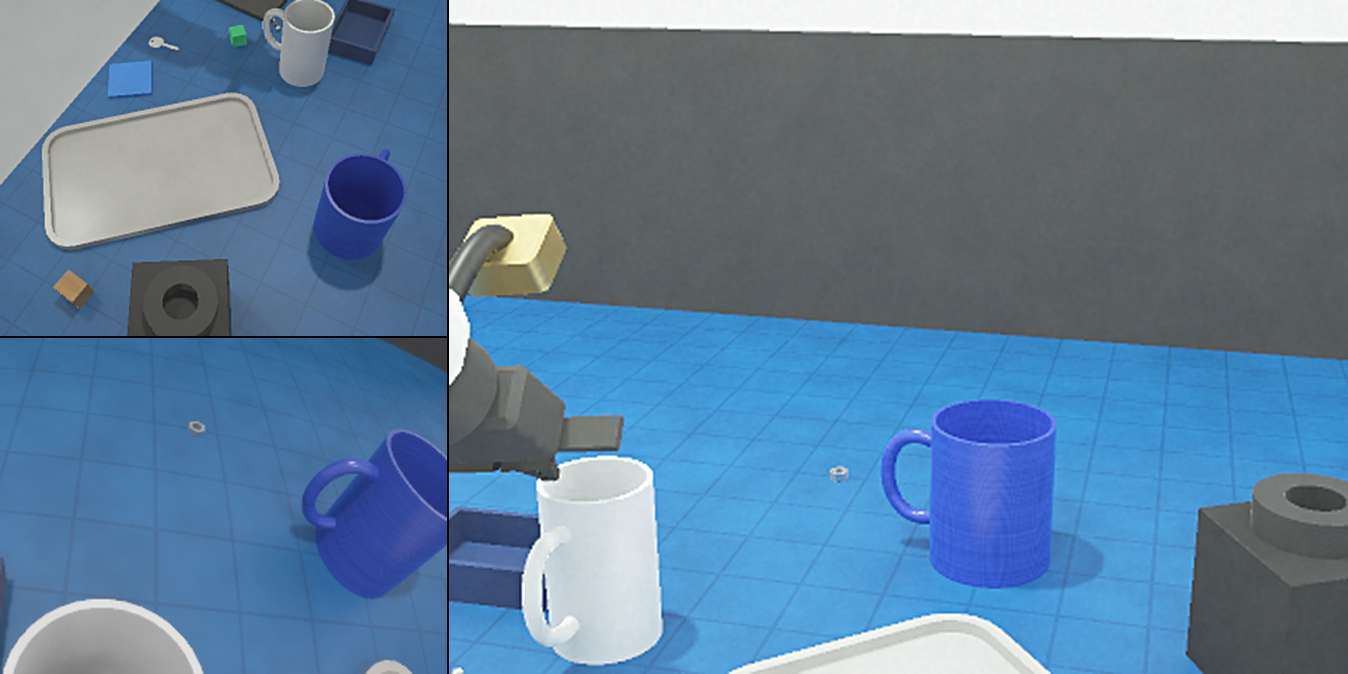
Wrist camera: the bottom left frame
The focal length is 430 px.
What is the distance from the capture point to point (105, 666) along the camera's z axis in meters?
0.180

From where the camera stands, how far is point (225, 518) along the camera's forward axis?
1.042 ft

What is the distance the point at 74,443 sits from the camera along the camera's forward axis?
1.028ft

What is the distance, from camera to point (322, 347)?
0.595 metres

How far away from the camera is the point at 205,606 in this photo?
0.265 m

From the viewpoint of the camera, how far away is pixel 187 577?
10.78 inches

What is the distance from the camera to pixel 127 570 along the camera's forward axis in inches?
10.28
